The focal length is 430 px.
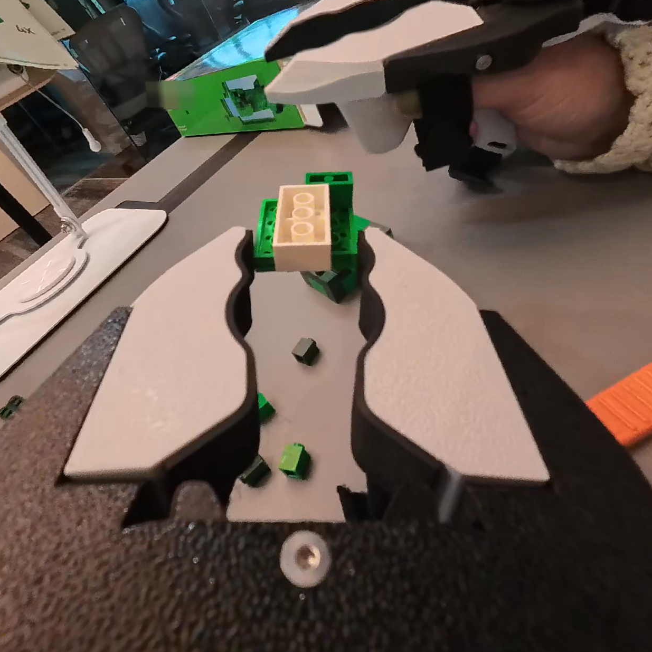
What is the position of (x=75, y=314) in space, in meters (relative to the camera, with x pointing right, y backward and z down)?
(-0.209, -0.340, -0.014)

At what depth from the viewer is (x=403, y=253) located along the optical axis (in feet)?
0.369

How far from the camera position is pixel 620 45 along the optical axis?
175mm

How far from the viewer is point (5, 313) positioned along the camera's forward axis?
375mm

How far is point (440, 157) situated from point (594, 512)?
0.179m

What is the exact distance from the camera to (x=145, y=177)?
517mm

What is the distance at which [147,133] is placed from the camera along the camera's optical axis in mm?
2784

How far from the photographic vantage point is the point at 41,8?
0.340m

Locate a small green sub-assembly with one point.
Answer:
(338, 238)

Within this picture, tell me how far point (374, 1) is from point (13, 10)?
34.4 centimetres

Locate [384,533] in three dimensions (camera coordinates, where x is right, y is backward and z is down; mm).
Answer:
(7, -57, 24)

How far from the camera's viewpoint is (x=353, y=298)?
0.230 m

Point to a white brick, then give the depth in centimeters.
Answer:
[302, 221], 11.9 centimeters

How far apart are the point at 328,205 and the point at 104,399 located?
0.080 meters

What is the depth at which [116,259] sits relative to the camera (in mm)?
370
